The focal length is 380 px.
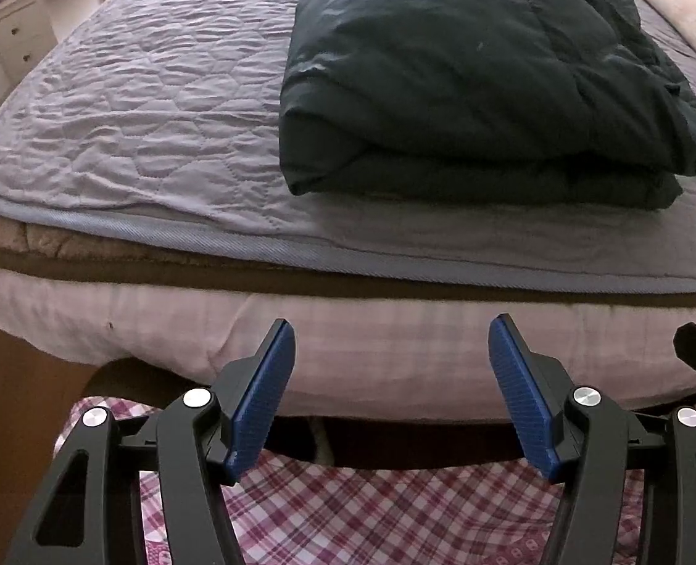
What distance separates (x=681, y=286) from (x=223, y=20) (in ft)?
1.509

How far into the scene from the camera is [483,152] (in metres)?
0.157

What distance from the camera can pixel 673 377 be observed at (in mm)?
179

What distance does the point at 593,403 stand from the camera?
6.6 cm

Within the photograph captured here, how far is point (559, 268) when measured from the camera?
186 millimetres

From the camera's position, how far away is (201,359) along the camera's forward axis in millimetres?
198

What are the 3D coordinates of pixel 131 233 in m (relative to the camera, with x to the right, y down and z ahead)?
(-0.129, -0.024, 0.196)

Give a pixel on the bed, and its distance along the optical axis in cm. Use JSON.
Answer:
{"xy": [149, 97], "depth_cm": 24.5}

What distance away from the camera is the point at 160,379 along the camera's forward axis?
21.5 centimetres

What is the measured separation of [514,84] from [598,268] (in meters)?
0.121

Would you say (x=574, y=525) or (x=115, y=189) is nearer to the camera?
(x=574, y=525)

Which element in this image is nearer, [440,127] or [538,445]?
[538,445]

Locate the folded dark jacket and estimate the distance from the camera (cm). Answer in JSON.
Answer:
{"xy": [460, 40], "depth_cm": 13.3}

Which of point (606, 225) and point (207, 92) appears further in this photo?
point (207, 92)

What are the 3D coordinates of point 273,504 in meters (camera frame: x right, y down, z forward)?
(-0.043, 0.121, 0.176)

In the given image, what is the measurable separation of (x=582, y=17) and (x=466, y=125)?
0.096 meters

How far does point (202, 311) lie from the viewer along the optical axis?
19.5 centimetres

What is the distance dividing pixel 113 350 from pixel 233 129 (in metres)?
0.166

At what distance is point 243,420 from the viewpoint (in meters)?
0.076
